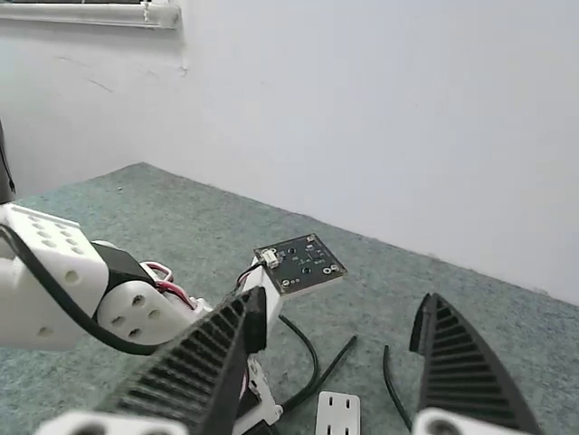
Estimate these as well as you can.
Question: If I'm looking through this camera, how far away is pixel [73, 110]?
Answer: ~86 centimeters

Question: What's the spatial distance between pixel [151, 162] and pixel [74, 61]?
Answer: ~26 centimeters

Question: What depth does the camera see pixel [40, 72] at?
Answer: ~88 centimeters

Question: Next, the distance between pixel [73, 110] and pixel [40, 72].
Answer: ~12 centimeters

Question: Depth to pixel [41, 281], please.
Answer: ~15 centimeters

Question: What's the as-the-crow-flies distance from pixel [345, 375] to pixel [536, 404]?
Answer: ~15 centimeters

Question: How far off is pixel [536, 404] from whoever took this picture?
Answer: ~32 centimeters

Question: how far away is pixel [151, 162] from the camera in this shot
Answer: ~78 centimeters

